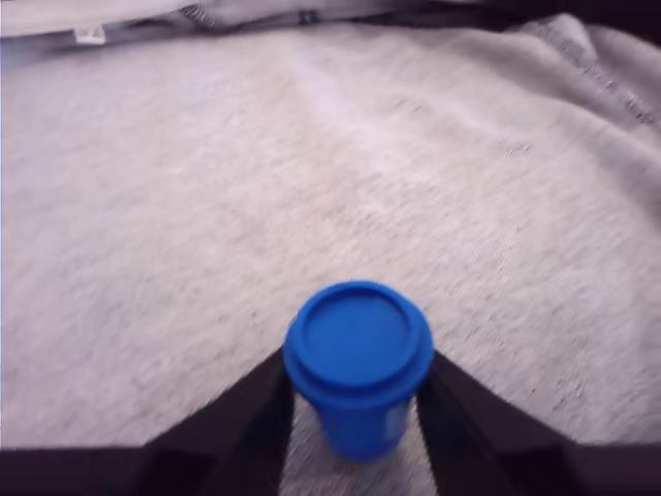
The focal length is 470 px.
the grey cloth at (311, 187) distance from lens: 205 millimeters.
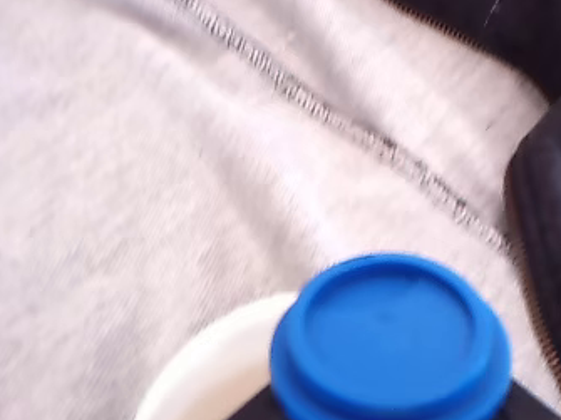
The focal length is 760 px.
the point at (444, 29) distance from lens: 337 millimeters.
